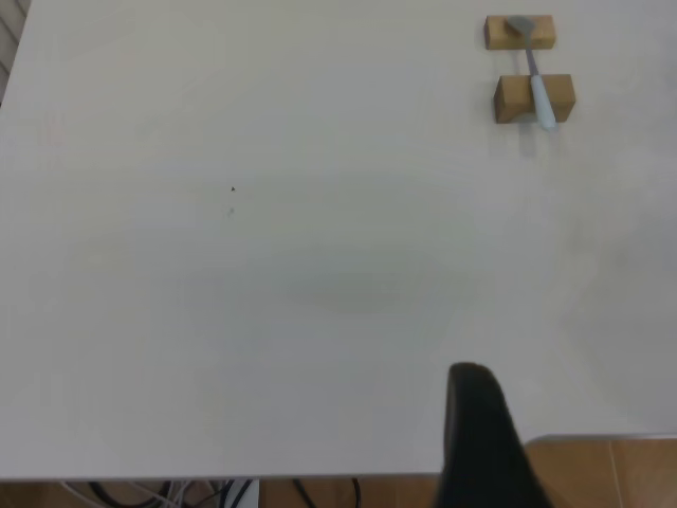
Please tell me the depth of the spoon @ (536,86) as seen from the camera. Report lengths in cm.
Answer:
~55.0 centimetres
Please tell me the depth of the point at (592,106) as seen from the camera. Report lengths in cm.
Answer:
~58.4 centimetres
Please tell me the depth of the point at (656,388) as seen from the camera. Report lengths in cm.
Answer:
~47.2 centimetres
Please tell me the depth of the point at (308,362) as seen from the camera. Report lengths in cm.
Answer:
~48.4 centimetres
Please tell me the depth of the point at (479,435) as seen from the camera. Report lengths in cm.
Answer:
~9.6 centimetres
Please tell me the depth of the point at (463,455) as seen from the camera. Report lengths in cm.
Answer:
~9.1 centimetres
